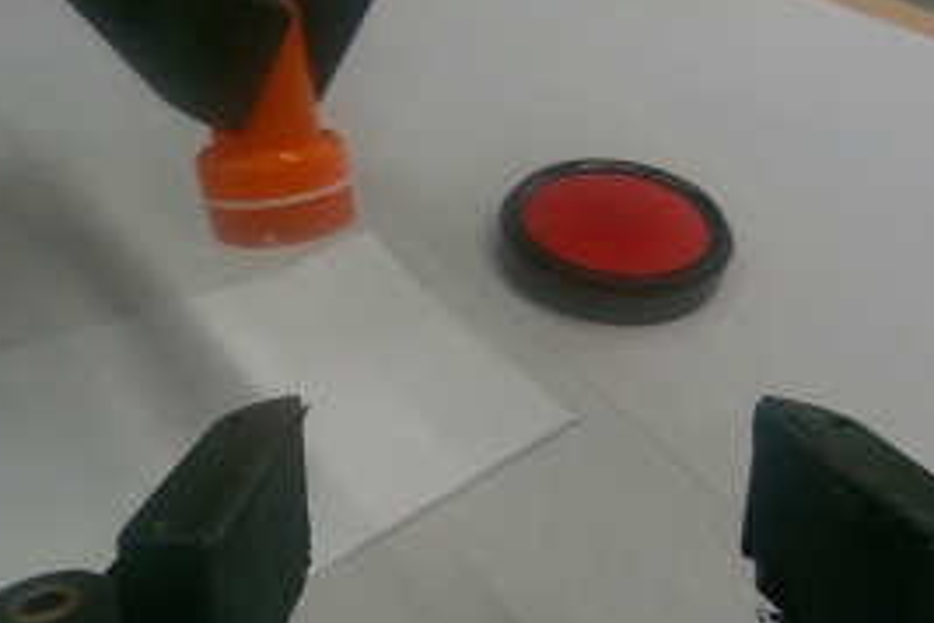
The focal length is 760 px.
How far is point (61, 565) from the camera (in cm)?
15.6
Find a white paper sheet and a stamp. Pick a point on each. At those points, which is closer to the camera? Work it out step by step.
White paper sheet: at (159, 425), depth ≈ 18.2 cm
Stamp: at (278, 155), depth ≈ 12.0 cm
Comparison: 12.0 < 18.2
Closer to the camera: stamp
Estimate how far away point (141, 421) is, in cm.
18.3
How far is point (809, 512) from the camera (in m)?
0.087
